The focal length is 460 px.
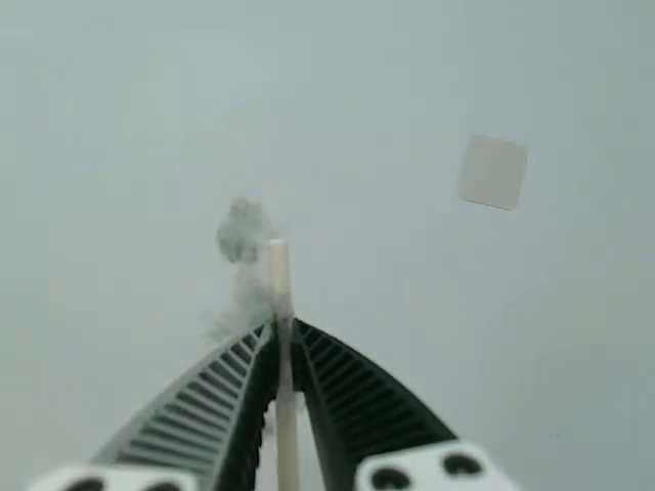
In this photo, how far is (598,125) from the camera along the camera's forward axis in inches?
14.03

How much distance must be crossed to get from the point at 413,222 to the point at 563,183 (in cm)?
12.2

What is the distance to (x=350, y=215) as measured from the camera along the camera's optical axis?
32.7cm

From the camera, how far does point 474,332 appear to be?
0.346 meters

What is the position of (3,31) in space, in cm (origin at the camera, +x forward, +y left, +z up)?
(28.6, 20.2, 13.4)

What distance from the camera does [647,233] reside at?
0.367 meters

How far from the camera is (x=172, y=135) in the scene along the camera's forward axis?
30.6 cm

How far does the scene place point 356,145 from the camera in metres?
0.326

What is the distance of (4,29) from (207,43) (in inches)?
4.88

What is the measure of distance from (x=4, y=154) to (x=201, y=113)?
0.404 feet

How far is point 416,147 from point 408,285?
0.328ft

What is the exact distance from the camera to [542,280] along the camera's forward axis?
1.162 ft

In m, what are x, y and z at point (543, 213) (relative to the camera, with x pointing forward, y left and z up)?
(0.352, -0.164, 0.025)

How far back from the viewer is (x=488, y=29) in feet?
1.113
